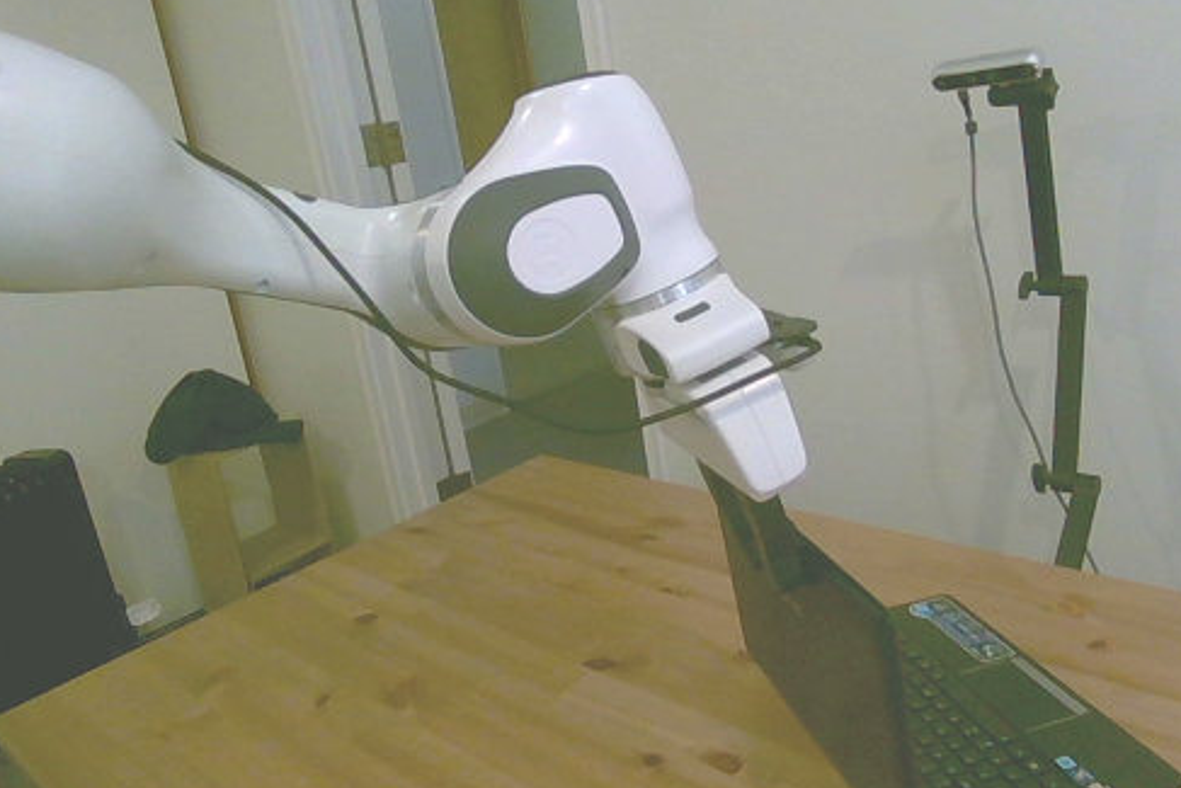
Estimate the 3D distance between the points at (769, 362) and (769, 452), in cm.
5.0
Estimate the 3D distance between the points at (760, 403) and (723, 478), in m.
0.148
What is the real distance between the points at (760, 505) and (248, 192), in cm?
34.5
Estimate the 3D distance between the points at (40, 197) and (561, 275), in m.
0.227
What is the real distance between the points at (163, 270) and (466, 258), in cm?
14.4
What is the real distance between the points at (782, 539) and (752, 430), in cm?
11.3
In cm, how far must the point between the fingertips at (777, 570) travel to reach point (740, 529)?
3.9
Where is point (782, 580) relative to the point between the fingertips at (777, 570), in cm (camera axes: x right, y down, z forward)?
0.0, -0.3, -3.9
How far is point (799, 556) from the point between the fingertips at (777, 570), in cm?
4.5
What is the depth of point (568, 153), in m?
0.524
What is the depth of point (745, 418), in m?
0.526
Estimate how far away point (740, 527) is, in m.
0.673
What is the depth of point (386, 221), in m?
0.575
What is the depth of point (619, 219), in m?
0.521
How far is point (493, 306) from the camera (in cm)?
49.1
